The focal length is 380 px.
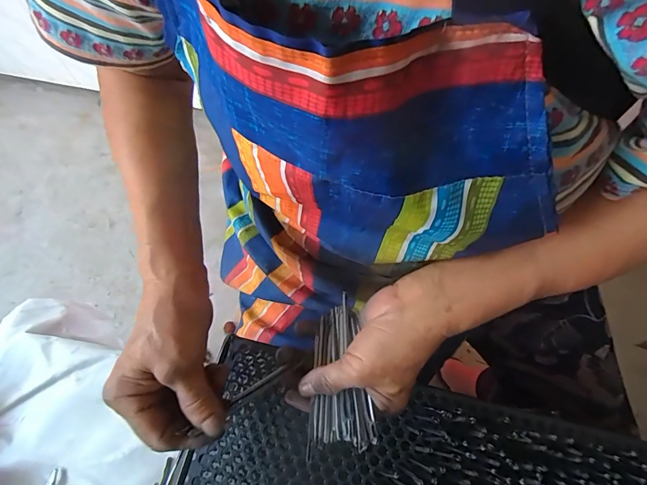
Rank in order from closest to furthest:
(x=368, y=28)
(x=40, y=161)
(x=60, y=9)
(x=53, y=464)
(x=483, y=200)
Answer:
(x=368, y=28) → (x=483, y=200) → (x=60, y=9) → (x=53, y=464) → (x=40, y=161)

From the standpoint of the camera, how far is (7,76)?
134.1 centimetres

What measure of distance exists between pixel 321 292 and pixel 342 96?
12.37 inches

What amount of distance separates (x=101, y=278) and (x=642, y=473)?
1165mm

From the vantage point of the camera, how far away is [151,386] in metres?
0.244

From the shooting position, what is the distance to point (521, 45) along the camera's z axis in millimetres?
159

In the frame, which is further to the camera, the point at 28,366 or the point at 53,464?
the point at 28,366

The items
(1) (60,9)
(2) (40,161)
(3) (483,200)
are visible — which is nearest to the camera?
(3) (483,200)

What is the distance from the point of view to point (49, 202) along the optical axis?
3.837 ft

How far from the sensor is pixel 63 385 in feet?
1.347

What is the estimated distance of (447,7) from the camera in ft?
0.518

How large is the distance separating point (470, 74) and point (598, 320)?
1.346ft

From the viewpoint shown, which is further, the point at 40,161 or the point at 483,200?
the point at 40,161

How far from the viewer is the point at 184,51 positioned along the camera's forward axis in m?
0.227

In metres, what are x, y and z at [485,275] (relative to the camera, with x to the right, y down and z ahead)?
(0.114, 0.024, 0.266)

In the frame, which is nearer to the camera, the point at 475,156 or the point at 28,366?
the point at 475,156

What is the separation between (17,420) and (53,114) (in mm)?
1214

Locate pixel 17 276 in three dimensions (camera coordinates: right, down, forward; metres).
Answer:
(-0.889, 0.103, 1.069)

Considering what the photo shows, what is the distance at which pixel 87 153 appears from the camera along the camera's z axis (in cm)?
120.9

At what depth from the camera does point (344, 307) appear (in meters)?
0.321

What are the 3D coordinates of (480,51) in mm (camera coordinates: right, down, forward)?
(63, -77, 159)

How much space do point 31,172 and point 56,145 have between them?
0.382 feet

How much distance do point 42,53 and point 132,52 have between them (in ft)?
4.557
